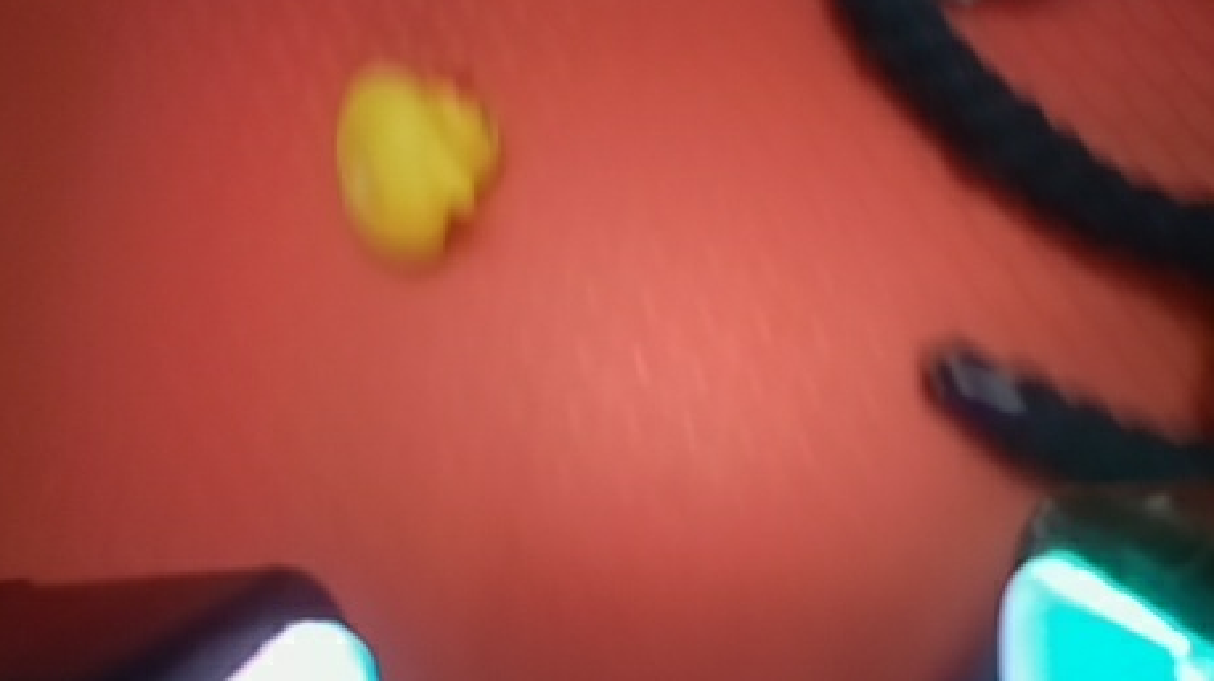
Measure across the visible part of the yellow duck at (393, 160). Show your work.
Physical size ≈ 2.9 cm
Edges: (336, 142), (487, 190)
Size in the image = sqrt((487 - 336)^2 + (190 - 142)^2) = 158 px
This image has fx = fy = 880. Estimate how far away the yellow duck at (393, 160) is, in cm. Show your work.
Depth = focal length * physical size / size in the image = 880 * 2.9 / 158 = 16.2 cm
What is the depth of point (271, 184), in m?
0.178
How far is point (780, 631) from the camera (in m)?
0.167
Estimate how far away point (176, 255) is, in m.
0.175
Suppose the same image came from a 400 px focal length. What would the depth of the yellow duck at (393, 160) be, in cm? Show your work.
Depth = focal length * physical size / size in the image = 400 * 2.9 / 158 = 7.3 cm
